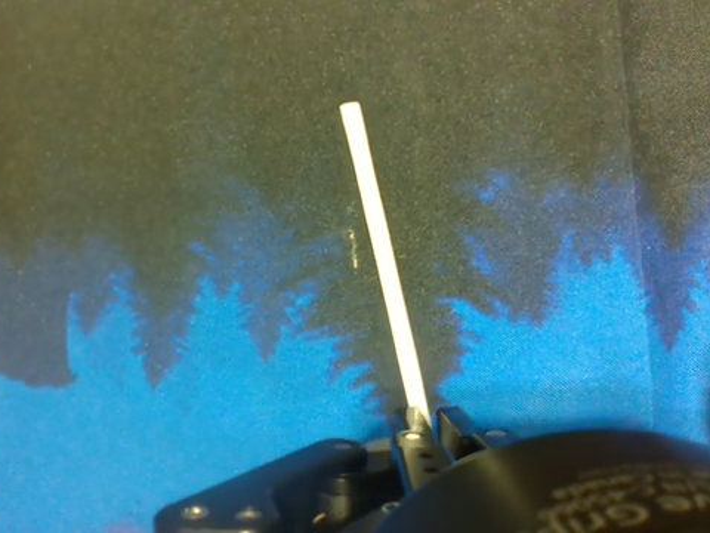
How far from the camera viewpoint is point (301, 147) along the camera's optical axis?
0.232 m

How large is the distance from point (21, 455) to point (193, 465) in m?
0.061

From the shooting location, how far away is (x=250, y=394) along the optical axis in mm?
224

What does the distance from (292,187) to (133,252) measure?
0.060 metres

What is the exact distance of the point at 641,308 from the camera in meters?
0.222

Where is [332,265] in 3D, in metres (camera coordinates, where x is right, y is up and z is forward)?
(-0.008, 0.000, 0.228)

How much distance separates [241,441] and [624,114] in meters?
0.168

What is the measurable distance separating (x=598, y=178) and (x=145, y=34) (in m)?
0.165

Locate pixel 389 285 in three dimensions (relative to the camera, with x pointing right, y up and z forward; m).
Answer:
(0.012, -0.006, 0.226)

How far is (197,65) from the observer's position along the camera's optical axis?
0.775 ft

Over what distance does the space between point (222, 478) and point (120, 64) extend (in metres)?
0.150

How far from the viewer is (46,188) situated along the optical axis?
234mm

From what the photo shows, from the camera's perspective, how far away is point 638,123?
22.8cm

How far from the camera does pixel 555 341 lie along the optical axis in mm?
222

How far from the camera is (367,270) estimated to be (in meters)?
0.227

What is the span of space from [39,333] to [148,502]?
70 mm

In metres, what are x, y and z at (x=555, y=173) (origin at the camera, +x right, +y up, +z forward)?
(0.066, 0.031, 0.227)

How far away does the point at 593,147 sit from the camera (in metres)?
0.228
